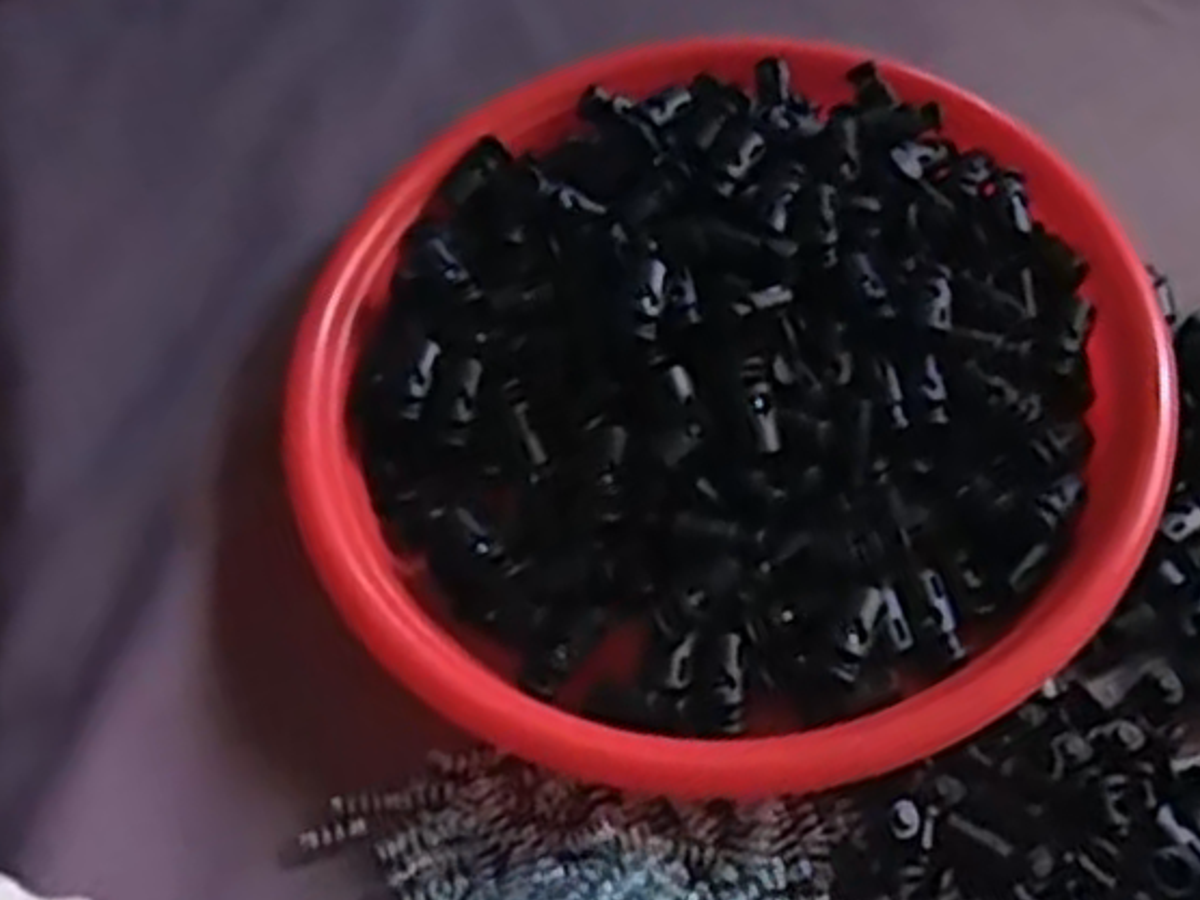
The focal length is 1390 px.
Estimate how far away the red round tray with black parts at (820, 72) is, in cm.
41.7
